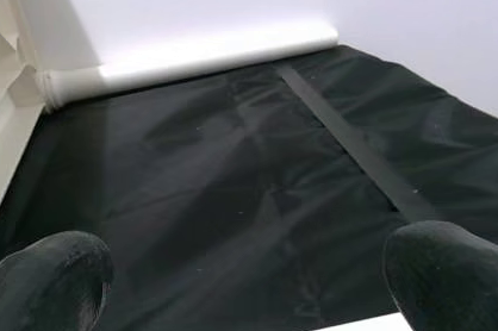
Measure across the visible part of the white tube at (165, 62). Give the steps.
Actual span ≈ 36.6 cm
Edge pixels: (42, 89), (330, 26)
Apparent span = sqrt((330 - 42)^2 + (89 - 26)^2) = 295 px
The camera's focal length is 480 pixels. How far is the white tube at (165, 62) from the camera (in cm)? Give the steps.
Depth = focal length * actual span / apparent span = 480 * 36.6 / 295 = 59.6 cm
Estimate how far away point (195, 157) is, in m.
0.437
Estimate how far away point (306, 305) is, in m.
0.258
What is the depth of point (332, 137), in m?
0.431
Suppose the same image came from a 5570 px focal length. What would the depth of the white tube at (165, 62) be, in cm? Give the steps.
Depth = focal length * actual span / apparent span = 5570 * 36.6 / 295 = 691.1 cm
